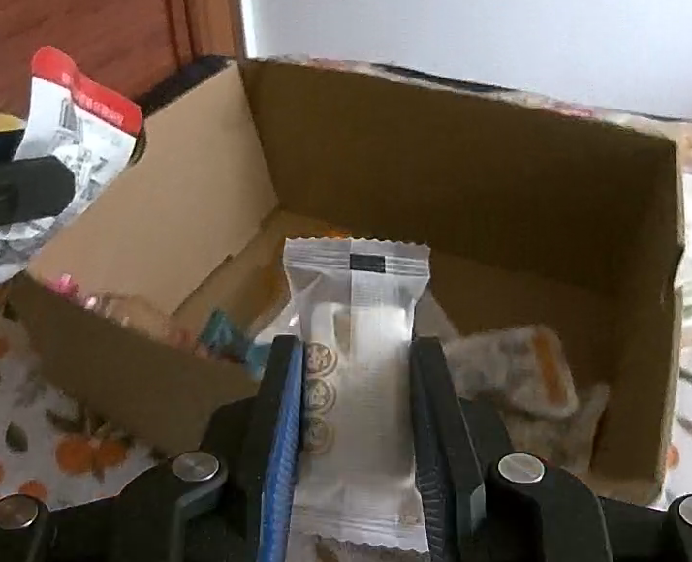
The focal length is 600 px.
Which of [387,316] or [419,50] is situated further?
[419,50]

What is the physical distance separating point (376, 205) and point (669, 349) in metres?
0.264

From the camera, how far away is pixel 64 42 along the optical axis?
88.3cm

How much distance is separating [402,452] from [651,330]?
0.574ft

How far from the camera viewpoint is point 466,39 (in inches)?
74.84

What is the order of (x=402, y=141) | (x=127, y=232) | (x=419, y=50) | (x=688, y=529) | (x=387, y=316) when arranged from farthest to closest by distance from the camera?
(x=419, y=50), (x=402, y=141), (x=127, y=232), (x=387, y=316), (x=688, y=529)

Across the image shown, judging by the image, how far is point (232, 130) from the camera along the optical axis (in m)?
0.410

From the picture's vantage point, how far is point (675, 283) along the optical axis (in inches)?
8.90

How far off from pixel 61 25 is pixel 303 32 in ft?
4.729

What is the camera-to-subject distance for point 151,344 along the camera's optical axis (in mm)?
212

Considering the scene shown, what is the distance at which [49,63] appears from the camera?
15.9 cm

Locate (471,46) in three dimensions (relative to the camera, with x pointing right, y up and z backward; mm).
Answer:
(435, 798, -1911)

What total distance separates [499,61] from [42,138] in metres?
1.973

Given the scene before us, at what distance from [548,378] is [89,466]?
0.253 m

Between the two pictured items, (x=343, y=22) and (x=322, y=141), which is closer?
(x=322, y=141)

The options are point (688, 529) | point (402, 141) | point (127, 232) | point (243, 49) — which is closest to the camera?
point (688, 529)

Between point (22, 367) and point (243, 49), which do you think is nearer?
point (22, 367)

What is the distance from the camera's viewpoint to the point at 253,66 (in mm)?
404

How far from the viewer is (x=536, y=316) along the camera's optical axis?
0.374 metres

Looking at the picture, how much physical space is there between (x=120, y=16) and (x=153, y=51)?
0.124 metres

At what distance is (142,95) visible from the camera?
110.0cm

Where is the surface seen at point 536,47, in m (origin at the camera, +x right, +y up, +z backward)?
(0.640, 0.765, -1.812)

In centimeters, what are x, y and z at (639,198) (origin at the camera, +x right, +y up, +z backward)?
(17.8, 4.6, -33.0)
